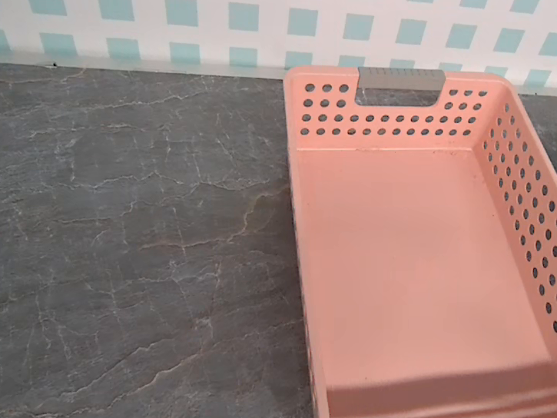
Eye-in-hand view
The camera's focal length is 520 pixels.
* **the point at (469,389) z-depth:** 37 cm
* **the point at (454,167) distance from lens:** 48 cm
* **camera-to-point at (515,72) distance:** 59 cm
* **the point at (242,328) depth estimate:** 39 cm
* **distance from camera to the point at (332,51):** 57 cm
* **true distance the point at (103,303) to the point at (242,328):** 10 cm
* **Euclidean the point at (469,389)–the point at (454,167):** 20 cm
